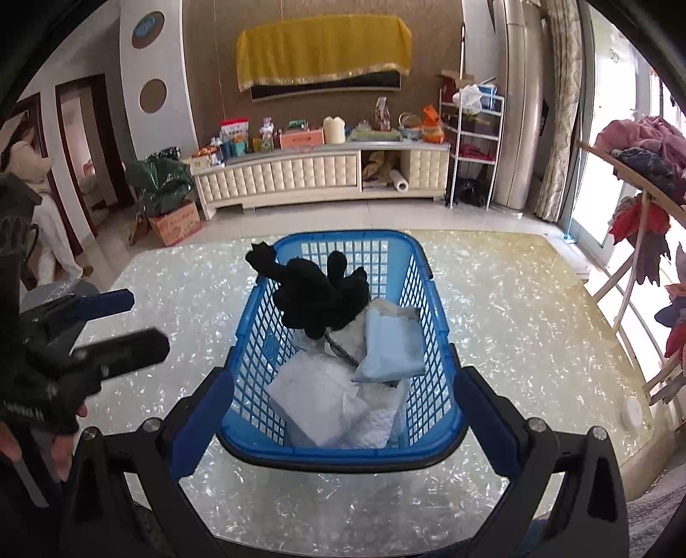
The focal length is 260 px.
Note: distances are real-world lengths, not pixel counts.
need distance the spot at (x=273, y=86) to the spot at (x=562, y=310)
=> roughly 75.4 in
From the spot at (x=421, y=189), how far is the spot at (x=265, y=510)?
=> roughly 69.6 in
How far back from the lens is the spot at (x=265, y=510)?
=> roughly 7.6 in
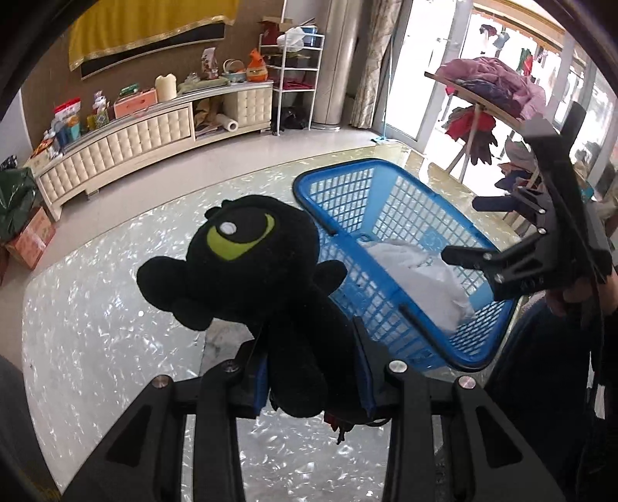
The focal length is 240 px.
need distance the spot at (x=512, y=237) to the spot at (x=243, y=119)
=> roughly 64.1 in
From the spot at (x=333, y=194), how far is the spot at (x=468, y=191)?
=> roughly 21.3 in
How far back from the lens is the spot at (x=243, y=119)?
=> roughly 53.8 in
